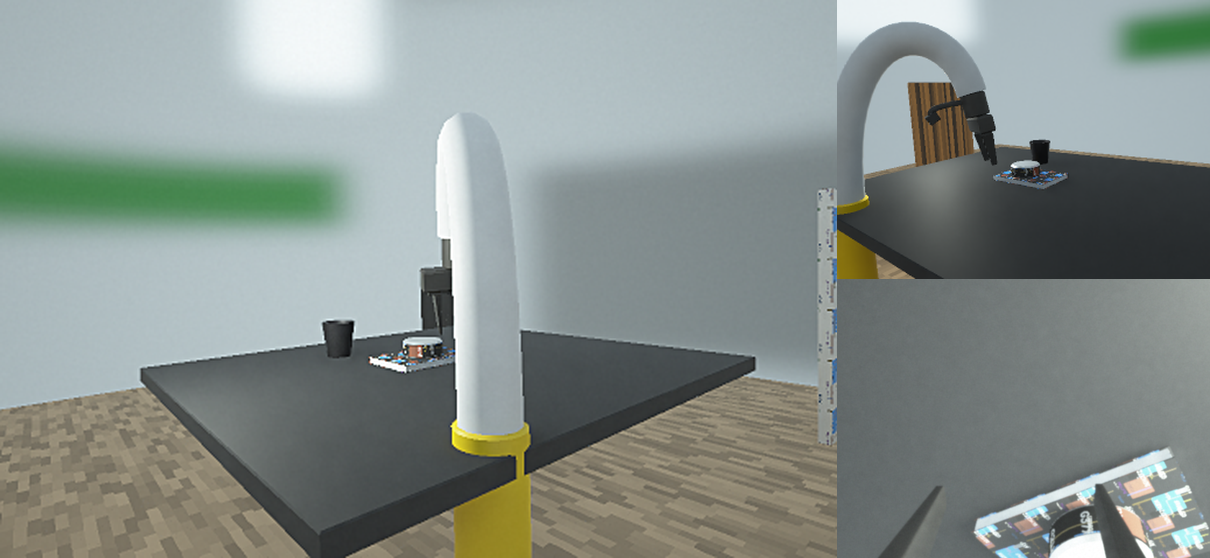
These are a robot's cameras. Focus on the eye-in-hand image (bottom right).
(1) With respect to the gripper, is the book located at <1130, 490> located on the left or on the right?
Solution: From what I can see, right.
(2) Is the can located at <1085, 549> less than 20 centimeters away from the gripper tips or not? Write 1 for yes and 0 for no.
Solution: 1
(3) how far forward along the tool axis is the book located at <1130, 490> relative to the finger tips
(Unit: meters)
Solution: Around 0.071 meters to go.
